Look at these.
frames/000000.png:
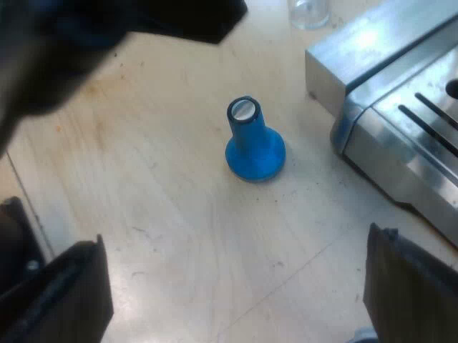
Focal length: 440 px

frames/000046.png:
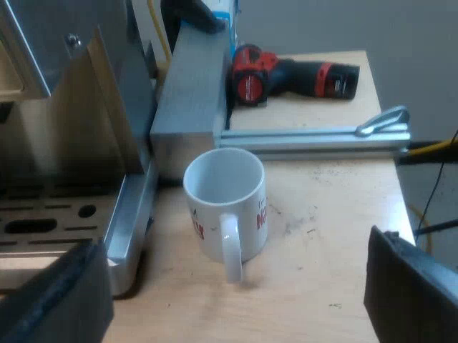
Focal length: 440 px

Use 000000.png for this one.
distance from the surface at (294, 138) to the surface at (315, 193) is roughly 5.6 centimetres
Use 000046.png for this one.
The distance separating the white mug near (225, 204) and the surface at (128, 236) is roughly 11.1 centimetres.
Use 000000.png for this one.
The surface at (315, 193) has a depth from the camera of 34.8 centimetres.
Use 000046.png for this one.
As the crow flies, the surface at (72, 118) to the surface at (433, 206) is 126.1 centimetres.
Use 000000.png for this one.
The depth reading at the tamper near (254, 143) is 32.6 centimetres.
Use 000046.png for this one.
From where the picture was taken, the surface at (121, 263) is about 42.3 centimetres away.
